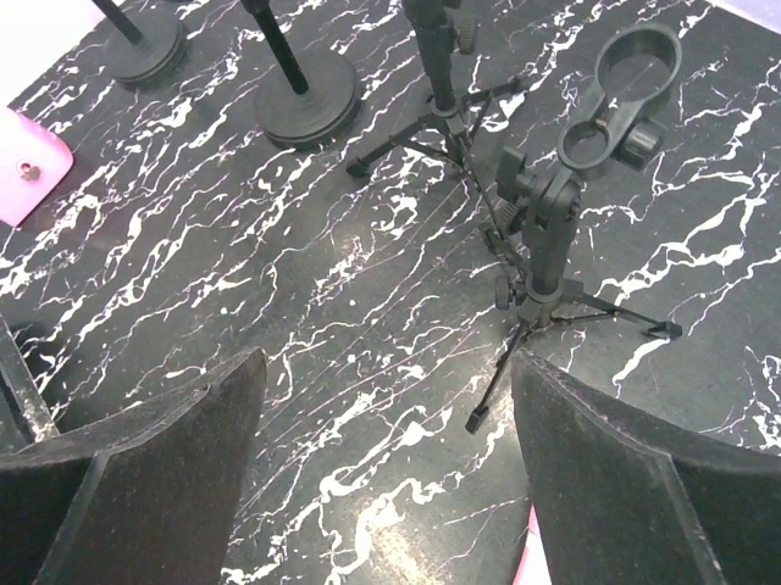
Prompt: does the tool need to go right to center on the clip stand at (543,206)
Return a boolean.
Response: true

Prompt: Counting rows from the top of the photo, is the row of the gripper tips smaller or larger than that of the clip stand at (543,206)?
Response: The row number is larger for the gripper tips.

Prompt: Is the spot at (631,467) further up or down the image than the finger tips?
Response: In the image, the spot at (631,467) appears further down.

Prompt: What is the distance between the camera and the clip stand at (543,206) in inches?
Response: The camera is 7.3 in from the clip stand at (543,206).

